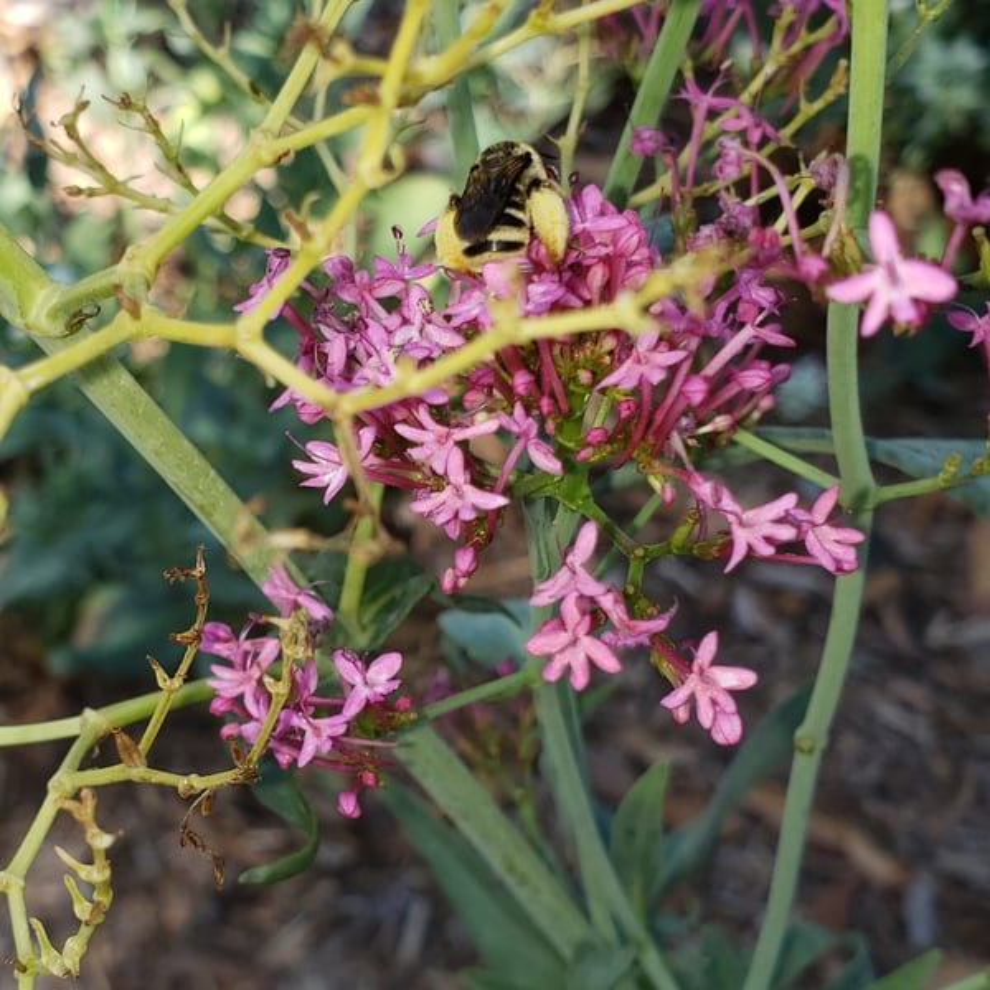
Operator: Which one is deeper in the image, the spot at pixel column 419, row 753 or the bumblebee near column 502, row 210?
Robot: the spot at pixel column 419, row 753
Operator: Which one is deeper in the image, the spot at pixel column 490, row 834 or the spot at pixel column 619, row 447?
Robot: the spot at pixel column 490, row 834
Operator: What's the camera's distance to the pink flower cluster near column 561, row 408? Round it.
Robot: 24 cm
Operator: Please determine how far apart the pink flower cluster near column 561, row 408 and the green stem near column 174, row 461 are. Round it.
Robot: 4 cm
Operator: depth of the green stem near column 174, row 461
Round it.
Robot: 25 cm
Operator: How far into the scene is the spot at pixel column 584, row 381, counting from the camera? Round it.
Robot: 24 cm
